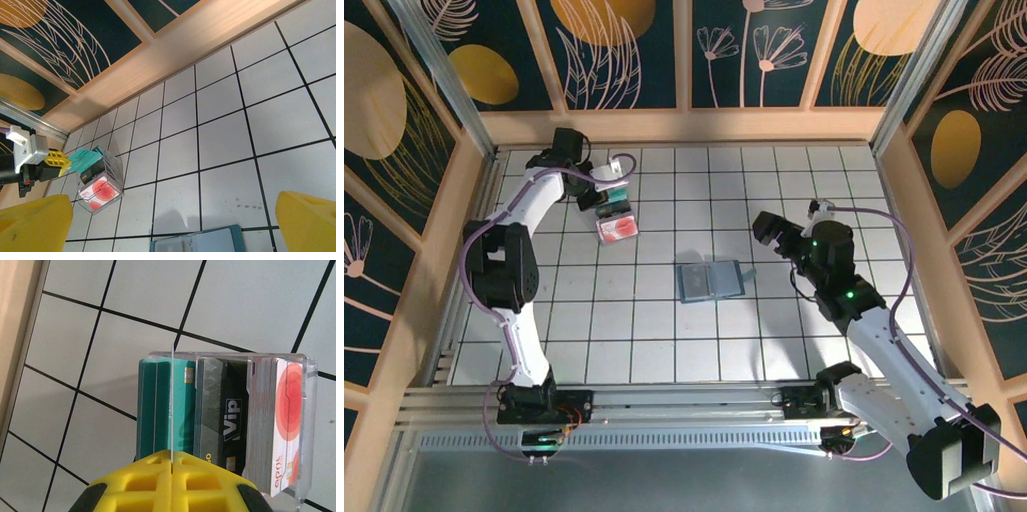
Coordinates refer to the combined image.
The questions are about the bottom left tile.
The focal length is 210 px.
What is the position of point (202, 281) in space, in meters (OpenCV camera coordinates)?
(0.034, -0.100, 0.195)

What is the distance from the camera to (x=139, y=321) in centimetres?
21.9

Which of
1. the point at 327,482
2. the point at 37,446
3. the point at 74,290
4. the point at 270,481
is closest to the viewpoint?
the point at 270,481

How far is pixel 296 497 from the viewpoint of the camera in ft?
0.554

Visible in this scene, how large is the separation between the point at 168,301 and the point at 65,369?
0.490 ft

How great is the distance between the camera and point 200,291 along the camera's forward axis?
0.642ft

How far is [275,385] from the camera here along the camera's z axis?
0.125 metres

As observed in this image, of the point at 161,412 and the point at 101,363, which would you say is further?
the point at 101,363

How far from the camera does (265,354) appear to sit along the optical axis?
15.8 cm

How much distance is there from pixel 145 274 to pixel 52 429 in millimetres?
218

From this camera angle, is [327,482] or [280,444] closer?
[280,444]

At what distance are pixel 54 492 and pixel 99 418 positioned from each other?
0.403ft

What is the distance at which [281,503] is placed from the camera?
0.173 m

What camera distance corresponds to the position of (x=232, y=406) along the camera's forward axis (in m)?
0.146

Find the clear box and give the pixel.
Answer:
[307, 417]

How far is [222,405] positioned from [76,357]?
189 millimetres

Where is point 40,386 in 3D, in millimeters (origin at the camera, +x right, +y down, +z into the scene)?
(-166, 0, 271)

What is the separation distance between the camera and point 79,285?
24.6 centimetres
